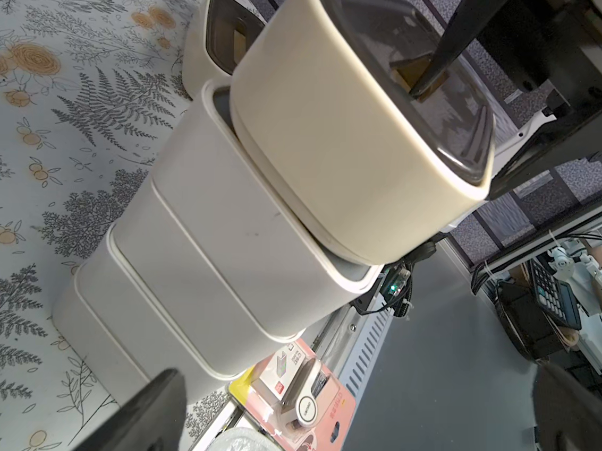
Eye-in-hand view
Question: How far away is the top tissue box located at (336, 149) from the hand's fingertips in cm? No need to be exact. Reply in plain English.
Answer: Looks like 7 centimeters.

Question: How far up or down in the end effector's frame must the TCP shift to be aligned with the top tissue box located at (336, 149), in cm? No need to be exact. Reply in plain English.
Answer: It's 4 centimeters up in the gripper's frame.

